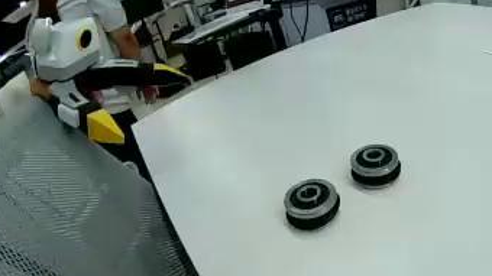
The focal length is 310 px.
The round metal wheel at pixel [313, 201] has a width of 4.3 centimetres.
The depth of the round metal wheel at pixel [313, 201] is 23.4 centimetres.
